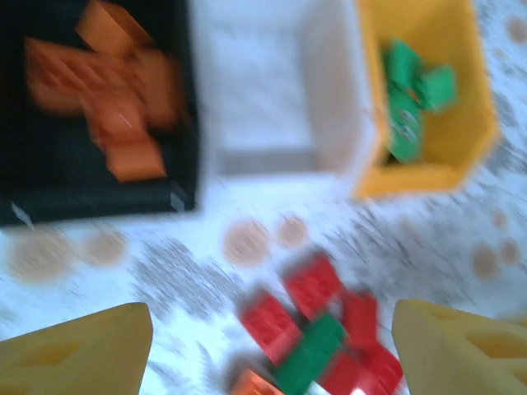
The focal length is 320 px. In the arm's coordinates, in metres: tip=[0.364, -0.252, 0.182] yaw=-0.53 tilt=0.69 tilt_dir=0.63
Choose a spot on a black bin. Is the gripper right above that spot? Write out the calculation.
Black bin: pixel (48, 180)
Going straight down, the gripper lands at: (204, 278)
Offset right in the image: about -0.112 m
Offset up in the image: about 0.070 m
Image right, in the arm's axes = (cos(yaw), sin(yaw)) = (cos(-0.53), sin(-0.53)) = (0.863, -0.506)
Image up, in the arm's axes = (-sin(yaw), cos(yaw)) = (0.506, 0.863)
Move = offset right * image right + offset up * image up = -0.112 * (0.863, -0.506) + 0.070 * (0.506, 0.863) = (-0.061, 0.117) m
Target = tip + move = (0.364, -0.252) + (-0.061, 0.117) = (0.303, -0.135) m
Length of the move = sqrt((-0.061)^2 + 0.117^2) = 0.132 m
Lined up (within 0.02 m)? 0.132 >= 0.02, so no
